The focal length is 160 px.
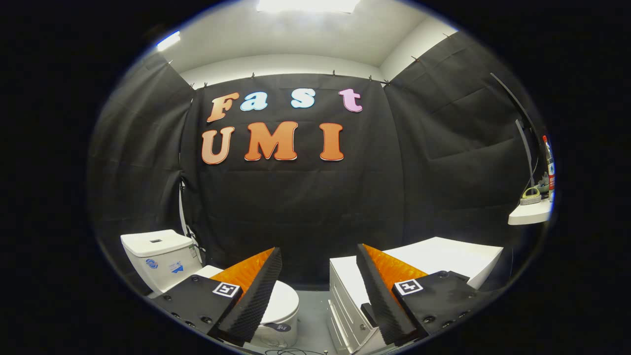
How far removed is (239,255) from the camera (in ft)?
3.798

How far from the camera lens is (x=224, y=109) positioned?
3.658 feet

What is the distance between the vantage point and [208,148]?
1.112 metres

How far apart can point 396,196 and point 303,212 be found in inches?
27.02

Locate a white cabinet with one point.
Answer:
(443, 258)

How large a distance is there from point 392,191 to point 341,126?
663mm

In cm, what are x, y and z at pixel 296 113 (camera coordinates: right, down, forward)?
(-18.2, -62.6, 112.8)

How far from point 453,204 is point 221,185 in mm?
1643

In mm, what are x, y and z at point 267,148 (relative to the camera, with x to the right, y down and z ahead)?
(-382, -294, 1104)

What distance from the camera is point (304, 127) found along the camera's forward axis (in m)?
1.124

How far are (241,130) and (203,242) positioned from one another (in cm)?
126.2

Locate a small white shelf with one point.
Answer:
[530, 213]

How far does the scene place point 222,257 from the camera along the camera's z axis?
119.5 centimetres

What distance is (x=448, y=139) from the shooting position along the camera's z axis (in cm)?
75.0

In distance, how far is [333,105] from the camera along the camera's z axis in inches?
45.17

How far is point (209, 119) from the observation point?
43.52 inches
